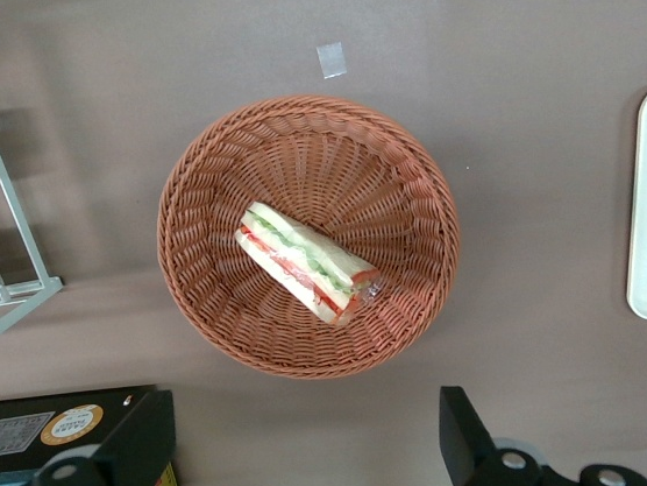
Distance from the fingertips to the basket at 206,291: 0.34 m.
The sandwich at 308,263 lies roughly 0.24 m from the fingertips.
